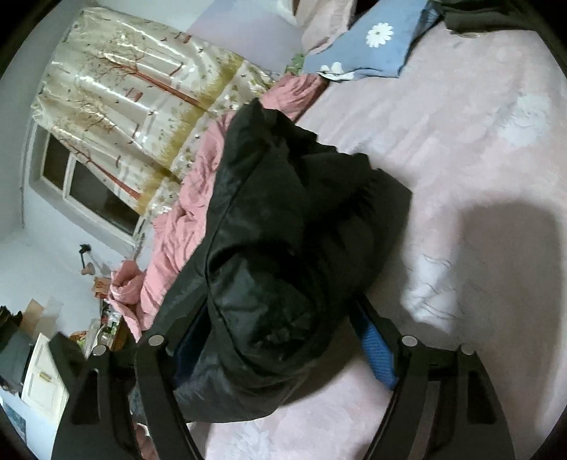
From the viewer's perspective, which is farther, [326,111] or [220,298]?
[326,111]

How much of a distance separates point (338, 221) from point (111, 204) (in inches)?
83.13

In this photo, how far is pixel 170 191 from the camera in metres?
1.219

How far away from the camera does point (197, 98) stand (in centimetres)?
100.4

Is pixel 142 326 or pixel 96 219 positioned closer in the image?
pixel 142 326

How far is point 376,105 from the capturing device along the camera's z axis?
248 millimetres

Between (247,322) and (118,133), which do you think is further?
(118,133)

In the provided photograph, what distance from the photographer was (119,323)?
1.292m

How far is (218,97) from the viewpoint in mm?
1013

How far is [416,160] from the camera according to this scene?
15.0 centimetres

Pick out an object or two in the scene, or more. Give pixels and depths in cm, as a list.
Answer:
- jacket (284, 255): 8.2 cm

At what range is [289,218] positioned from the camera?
83 millimetres

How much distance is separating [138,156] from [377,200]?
4.830ft

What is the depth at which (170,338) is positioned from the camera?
6.9 cm

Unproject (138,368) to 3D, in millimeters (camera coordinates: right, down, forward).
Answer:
(-48, 43, 50)

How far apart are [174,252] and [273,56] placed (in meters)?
1.226

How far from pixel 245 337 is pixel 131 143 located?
1.592 metres

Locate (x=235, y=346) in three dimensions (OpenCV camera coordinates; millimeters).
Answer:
(-17, 38, 70)
